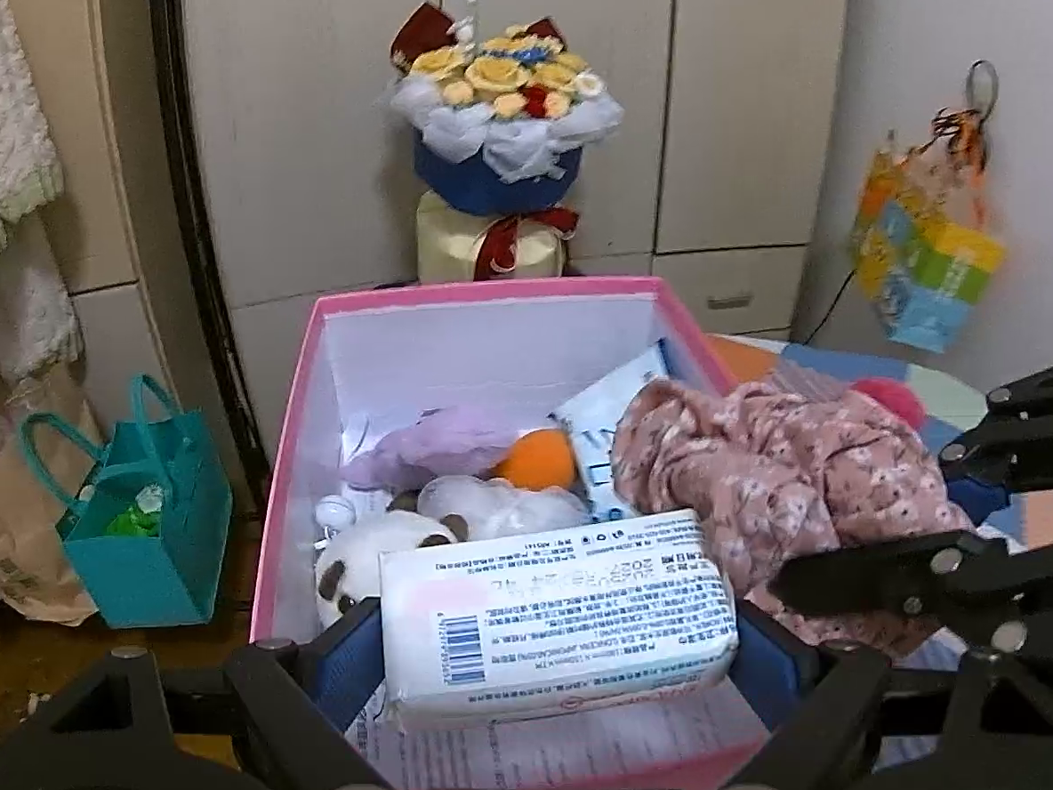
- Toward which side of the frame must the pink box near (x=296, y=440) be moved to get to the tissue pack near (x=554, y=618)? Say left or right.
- Right.
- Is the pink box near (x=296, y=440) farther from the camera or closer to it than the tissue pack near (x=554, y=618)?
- Farther.
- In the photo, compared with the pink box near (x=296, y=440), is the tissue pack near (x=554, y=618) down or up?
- Down.
